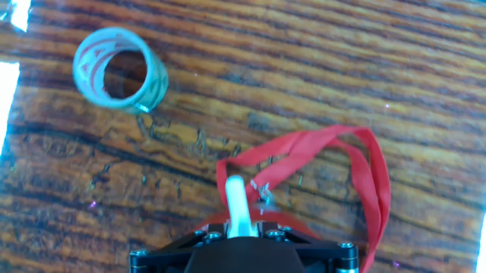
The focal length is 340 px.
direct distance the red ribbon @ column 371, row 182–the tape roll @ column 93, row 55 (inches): 14.0
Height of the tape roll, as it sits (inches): 2.5
